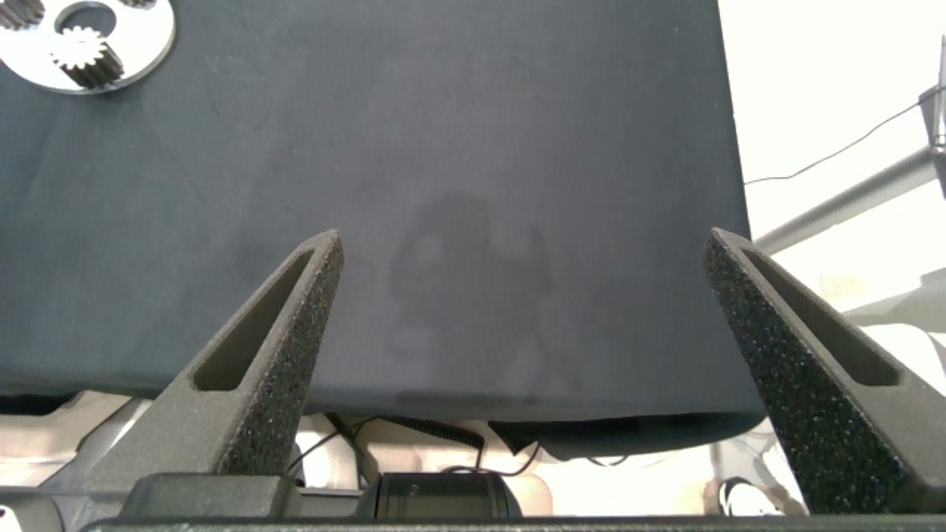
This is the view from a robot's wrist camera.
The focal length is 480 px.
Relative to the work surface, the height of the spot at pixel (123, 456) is 30 cm.
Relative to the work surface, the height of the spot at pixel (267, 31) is 0 cm.
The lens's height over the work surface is 38 cm.
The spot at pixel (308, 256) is 26 cm above the work surface.
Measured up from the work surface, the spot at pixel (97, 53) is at 3 cm.
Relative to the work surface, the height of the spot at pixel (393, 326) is 0 cm.
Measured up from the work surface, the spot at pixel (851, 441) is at 30 cm.
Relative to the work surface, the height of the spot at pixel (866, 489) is 30 cm.
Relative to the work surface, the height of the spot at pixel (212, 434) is 30 cm.
